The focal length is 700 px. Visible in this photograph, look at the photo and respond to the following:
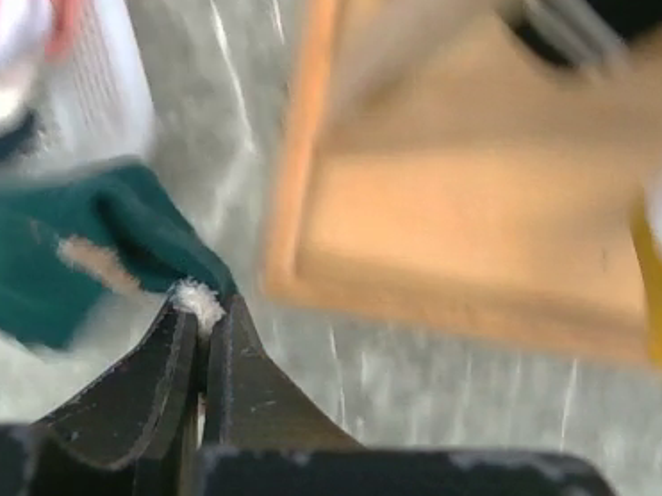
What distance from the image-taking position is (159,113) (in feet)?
1.418

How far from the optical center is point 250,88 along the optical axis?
45.0cm

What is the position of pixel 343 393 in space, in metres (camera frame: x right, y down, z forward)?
(0.007, 0.092, 0.452)

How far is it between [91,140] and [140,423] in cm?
33.1

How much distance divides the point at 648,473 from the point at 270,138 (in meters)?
0.343

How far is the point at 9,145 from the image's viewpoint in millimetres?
382

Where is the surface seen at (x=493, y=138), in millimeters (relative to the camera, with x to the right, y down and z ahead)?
(109, -75, 491)

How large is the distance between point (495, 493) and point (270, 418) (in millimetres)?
51

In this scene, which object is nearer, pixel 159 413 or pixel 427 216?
pixel 159 413

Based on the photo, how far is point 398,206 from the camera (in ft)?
1.533

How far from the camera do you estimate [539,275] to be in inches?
19.35

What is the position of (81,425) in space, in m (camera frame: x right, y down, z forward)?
(-0.027, 0.020, 0.074)

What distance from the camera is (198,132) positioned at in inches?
17.26

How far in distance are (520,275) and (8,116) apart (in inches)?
13.44

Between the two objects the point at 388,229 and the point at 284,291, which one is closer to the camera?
the point at 284,291

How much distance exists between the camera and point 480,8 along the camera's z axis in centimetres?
24.0

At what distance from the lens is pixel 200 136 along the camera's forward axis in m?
0.439

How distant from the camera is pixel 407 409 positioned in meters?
0.463

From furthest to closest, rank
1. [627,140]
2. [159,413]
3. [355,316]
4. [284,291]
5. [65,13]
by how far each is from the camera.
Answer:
[627,140], [355,316], [284,291], [65,13], [159,413]

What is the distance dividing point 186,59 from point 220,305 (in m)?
0.346

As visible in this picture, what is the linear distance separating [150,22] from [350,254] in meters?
0.197

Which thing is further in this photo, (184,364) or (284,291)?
(284,291)

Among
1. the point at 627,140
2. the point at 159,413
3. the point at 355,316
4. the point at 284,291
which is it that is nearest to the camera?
the point at 159,413
